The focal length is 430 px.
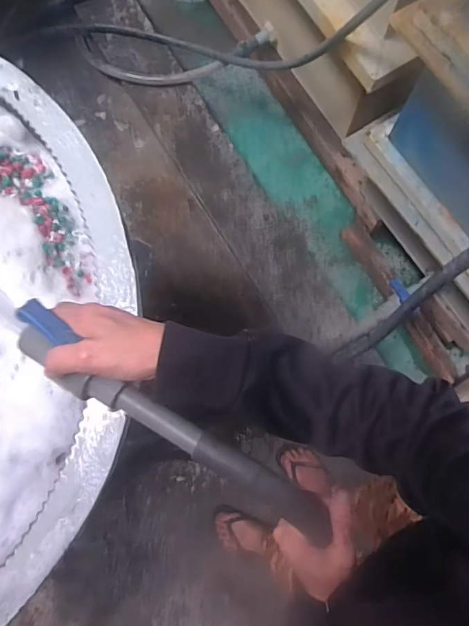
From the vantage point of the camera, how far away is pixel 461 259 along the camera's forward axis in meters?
0.761

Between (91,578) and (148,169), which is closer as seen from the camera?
(91,578)

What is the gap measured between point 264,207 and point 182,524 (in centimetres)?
104.5

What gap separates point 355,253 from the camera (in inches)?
63.26

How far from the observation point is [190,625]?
1.253 metres

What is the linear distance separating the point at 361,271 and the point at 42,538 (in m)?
1.373

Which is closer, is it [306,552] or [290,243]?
[306,552]

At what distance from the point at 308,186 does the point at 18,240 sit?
1274 mm

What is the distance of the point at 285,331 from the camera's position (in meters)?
1.385

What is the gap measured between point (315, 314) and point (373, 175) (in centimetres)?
44.8

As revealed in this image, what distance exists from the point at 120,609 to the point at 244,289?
1.016 metres

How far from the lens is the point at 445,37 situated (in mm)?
816

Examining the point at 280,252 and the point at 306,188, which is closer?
the point at 280,252

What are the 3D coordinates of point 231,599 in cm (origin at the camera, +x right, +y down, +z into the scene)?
(-1.0, 83.3, 125.5)

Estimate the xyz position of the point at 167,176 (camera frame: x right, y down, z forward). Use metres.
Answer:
(-0.243, -0.492, 1.558)

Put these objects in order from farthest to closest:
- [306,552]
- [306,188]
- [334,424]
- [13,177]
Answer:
[306,188] → [13,177] → [306,552] → [334,424]

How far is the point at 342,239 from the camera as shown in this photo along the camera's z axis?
164.0 centimetres

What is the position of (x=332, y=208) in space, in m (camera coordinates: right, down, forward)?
(0.383, -0.408, 1.693)

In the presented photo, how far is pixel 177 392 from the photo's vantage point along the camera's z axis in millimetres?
341

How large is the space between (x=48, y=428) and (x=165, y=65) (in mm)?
1477

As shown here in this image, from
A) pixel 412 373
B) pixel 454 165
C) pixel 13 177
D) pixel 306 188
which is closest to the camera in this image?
pixel 13 177

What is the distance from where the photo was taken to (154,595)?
4.150 feet

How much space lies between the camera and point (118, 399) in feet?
1.142
